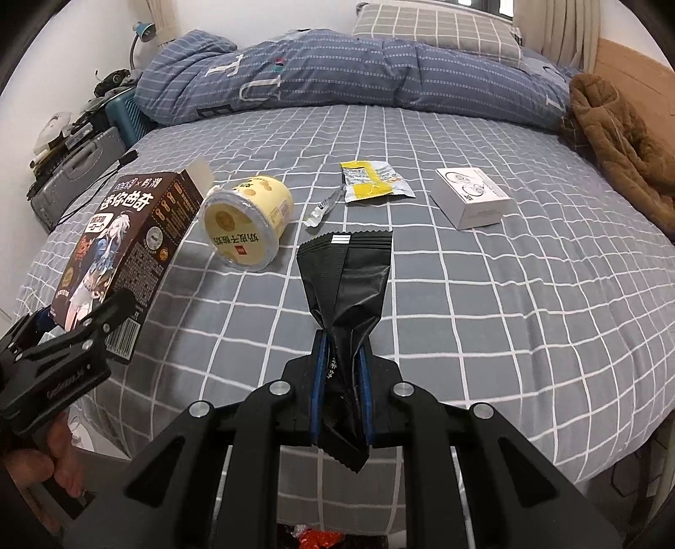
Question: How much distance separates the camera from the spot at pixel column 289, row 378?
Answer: 8.3 cm

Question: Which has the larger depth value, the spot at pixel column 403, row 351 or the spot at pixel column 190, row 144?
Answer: the spot at pixel column 190, row 144

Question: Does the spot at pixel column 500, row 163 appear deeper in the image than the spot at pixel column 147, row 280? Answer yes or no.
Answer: yes

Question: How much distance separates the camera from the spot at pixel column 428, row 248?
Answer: 25.5 cm

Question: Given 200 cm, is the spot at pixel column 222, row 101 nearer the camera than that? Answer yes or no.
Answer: yes

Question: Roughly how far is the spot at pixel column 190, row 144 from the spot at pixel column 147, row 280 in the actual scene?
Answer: 61.0 cm

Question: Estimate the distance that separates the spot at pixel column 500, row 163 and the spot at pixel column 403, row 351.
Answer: 43.7 cm

